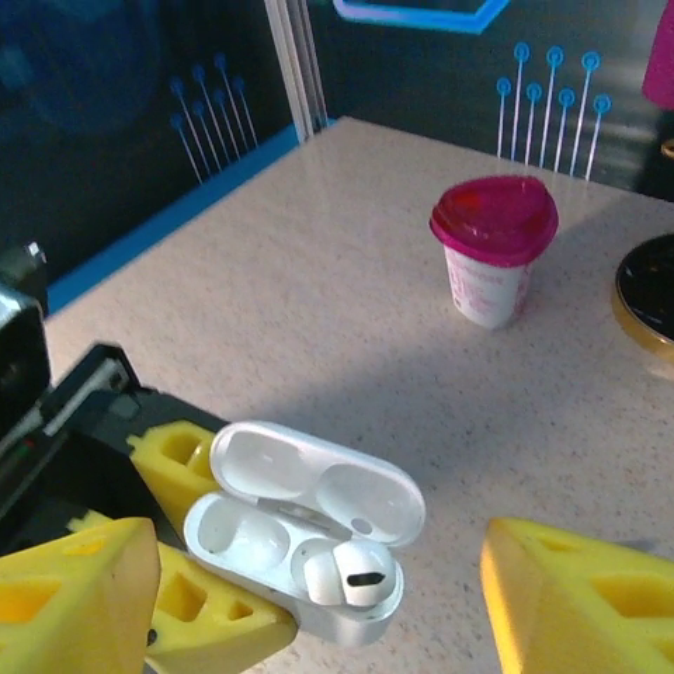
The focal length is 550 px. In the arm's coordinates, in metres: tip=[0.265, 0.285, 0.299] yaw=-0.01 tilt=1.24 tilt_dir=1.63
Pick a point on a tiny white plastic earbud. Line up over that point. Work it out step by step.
Tiny white plastic earbud: pixel (354, 575)
Where the gripper would land: (362, 644)
Error right in the picture ≈ 0.001 m
Error up in the picture ≈ 0.011 m
Picture right, in the arm's axes = (cos(yaw), sin(yaw)) = (cos(-0.01), sin(-0.01)) = (1.000, -0.010)
Picture up, in the arm's axes = (-sin(yaw), cos(yaw)) = (0.010, 1.000)
Move = error right × picture right + error up × picture up = 0.001 × (1.000, -0.010) + 0.011 × (0.010, 1.000) = (0.001, 0.011) m
Goal = tip + move = (0.265, 0.285) + (0.001, 0.011) = (0.266, 0.296) m
Length of the move = √(0.001² + 0.011²) = 0.011 m
Lined up already (within 0.02 m)? 0.011 < 0.02, so yes
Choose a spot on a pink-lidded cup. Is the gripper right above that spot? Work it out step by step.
Pink-lidded cup: pixel (494, 223)
Where the gripper would land: (362, 644)
Error right in the picture ≈ 0.108 m
Error up in the picture ≈ 0.319 m
Picture right, in the arm's axes = (cos(yaw), sin(yaw)) = (cos(-0.01), sin(-0.01)) = (1.000, -0.010)
Picture up, in the arm's axes = (-sin(yaw), cos(yaw)) = (0.010, 1.000)
Move = error right × picture right + error up × picture up = 0.108 × (1.000, -0.010) + 0.319 × (0.010, 1.000) = (0.111, 0.318) m
Goal = tip + move = (0.265, 0.285) + (0.111, 0.318) = (0.376, 0.603) m
Length of the move = √(0.111² + 0.318²) = 0.337 m
Lined up (within 0.02 m)? 0.337 ≥ 0.02, so no
